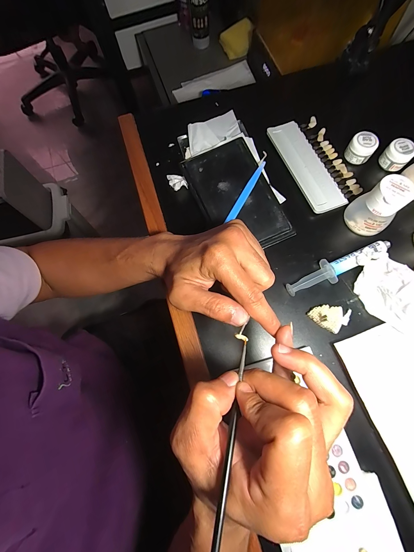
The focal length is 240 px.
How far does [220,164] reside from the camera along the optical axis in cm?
32.0

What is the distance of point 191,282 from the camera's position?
212 millimetres

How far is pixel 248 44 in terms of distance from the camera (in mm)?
669

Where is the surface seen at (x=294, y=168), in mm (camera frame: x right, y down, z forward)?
(120, -148, 331)

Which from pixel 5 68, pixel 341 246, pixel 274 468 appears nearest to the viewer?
pixel 274 468

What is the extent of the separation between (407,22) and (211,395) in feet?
2.991

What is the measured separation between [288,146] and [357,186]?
110 mm

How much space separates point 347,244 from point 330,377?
21.4 centimetres

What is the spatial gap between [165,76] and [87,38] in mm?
1085

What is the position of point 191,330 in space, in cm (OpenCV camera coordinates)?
(-1.8, 6.4, 28.0)

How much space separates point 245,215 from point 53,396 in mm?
304

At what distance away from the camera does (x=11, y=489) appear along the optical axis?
17.8 centimetres

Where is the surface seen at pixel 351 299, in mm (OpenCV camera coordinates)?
(171, 28, 285)

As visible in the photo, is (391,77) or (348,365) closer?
(348,365)

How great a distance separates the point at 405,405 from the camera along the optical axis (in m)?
0.245

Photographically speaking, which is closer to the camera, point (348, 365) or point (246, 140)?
point (348, 365)

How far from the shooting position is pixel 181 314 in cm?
28.7

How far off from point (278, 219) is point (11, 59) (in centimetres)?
261.8

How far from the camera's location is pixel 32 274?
11.82 inches

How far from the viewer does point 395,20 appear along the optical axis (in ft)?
1.598

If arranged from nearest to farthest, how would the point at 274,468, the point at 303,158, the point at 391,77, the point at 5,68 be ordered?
1. the point at 274,468
2. the point at 303,158
3. the point at 391,77
4. the point at 5,68

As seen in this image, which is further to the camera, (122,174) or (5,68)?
(5,68)

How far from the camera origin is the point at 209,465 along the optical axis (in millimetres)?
145
